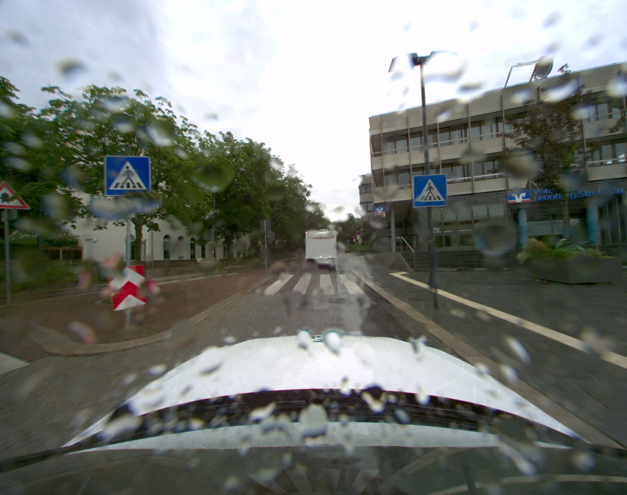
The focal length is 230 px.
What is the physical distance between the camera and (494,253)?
1188cm

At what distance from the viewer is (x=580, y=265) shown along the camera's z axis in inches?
269

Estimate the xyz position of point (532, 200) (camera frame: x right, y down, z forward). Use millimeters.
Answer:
(14603, -3078, 15959)

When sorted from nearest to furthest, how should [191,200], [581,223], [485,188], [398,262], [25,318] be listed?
[25,318] < [191,200] < [398,262] < [581,223] < [485,188]

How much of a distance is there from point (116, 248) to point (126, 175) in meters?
22.5

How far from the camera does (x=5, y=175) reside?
9760mm

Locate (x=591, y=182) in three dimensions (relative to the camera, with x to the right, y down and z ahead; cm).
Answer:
(2121, -489, 1822)

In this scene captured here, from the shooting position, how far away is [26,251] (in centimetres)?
1775

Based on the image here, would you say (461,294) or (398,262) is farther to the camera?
(398,262)

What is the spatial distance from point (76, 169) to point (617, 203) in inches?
1009

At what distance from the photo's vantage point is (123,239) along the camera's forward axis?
21189mm

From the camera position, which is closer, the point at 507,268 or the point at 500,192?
the point at 507,268

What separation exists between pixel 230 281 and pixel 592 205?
75.2 feet

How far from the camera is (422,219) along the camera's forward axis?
18.0 meters

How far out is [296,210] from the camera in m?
26.8

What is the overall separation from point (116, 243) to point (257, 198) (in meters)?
13.4

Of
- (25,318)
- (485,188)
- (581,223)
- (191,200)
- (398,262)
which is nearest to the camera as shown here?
(25,318)

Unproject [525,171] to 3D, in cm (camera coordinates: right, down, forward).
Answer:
(720, -254, 813)

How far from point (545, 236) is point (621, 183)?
624cm

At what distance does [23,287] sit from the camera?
9928 mm

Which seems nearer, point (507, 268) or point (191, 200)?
point (191, 200)

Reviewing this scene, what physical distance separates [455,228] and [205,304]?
1740 centimetres

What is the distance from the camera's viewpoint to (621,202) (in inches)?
576
